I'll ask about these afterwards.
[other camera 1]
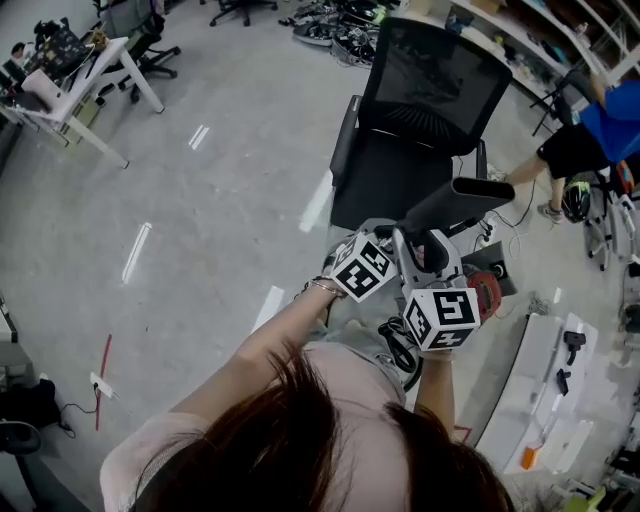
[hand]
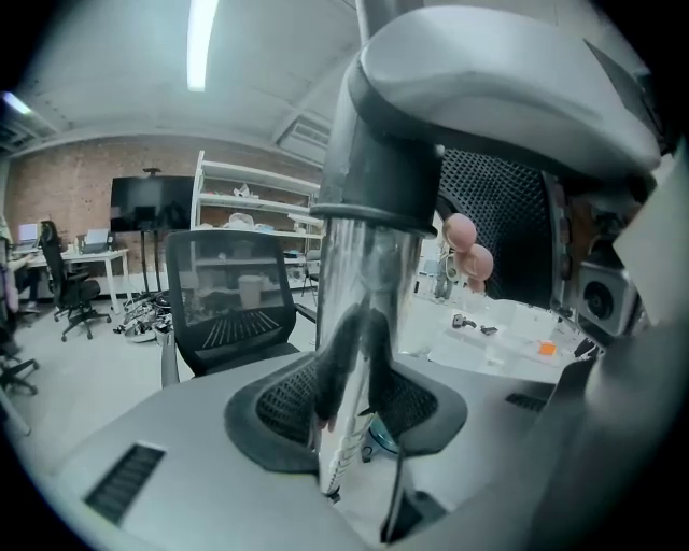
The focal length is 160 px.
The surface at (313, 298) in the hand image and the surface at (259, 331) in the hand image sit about 2.1 m from each other.
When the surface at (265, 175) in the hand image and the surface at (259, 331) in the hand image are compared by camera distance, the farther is the surface at (265, 175) in the hand image.
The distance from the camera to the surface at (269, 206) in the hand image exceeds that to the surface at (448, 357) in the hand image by 1.3 m.
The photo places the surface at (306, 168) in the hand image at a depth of 3.2 m.
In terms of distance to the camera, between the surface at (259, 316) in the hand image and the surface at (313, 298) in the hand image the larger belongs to the surface at (313, 298) in the hand image.
